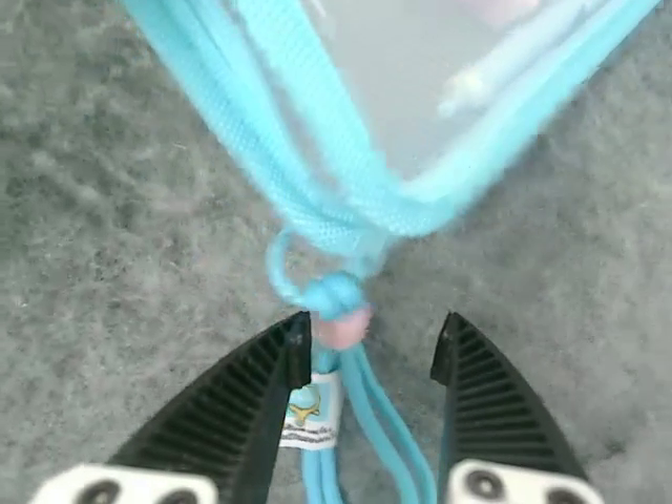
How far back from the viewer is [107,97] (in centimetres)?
16.5

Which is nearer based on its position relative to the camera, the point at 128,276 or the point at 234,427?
the point at 234,427

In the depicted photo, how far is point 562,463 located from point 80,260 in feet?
0.507

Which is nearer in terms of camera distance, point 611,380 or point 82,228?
point 82,228

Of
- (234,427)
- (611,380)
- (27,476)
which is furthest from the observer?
(611,380)

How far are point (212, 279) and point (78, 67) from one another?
8.7 cm

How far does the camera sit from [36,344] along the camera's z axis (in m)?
0.159

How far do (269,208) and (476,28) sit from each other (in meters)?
0.108

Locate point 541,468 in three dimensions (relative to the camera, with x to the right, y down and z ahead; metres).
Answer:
(0.033, 0.037, 0.081)

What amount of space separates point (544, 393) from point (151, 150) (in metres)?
0.171

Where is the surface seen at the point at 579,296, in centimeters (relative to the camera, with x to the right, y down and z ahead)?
(9.2, 1.7, 18.7)

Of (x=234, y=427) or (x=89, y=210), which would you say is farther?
(x=89, y=210)

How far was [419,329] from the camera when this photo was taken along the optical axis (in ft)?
0.581

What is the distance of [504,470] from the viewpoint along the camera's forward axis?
76 millimetres

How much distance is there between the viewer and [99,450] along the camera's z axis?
160 millimetres

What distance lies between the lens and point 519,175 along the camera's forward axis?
18.6 centimetres

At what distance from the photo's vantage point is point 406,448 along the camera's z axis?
6.68 inches

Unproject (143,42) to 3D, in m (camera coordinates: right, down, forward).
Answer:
(-0.071, -0.074, 0.167)

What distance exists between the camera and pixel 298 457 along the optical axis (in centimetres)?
16.9

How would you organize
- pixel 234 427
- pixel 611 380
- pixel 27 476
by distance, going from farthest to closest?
pixel 611 380 > pixel 27 476 > pixel 234 427

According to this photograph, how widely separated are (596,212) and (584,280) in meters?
0.028

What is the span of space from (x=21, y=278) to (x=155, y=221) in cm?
4.7

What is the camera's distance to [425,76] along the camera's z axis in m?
0.185
